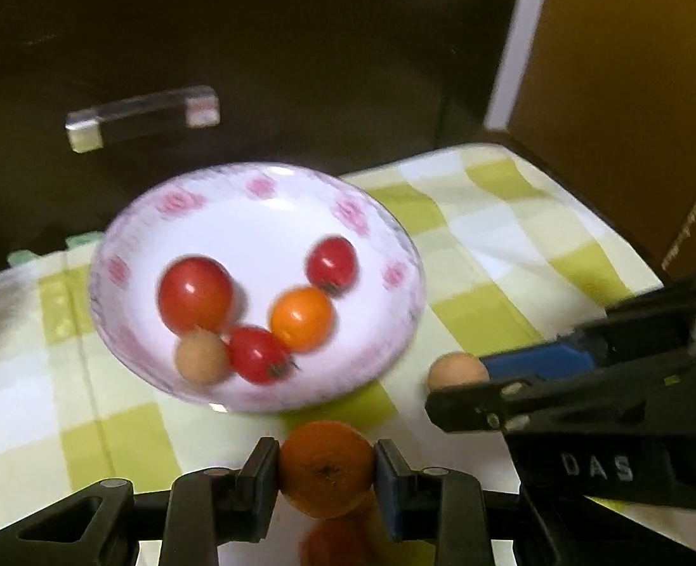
Quick one: depth of the point at (587, 269) in millimeters?
337 mm
I want to know how far the point at (374, 286) is from the point at (45, 465). (in millimeters)
210 mm
quick check: the point at (596, 555) or the point at (45, 465) closer to cam?
the point at (596, 555)
Depth check: is the point at (451, 398) in front of the point at (224, 168) from the camera's point of view? True or false?
true
What's the camera depth reading for the point at (649, 119) in millimeters?
640 mm
From where this photo was taken, how far away is the point at (374, 286) in millimeters?
283 mm
need distance the point at (224, 168) to the point at (596, 555)
(in millimeters)
306 mm
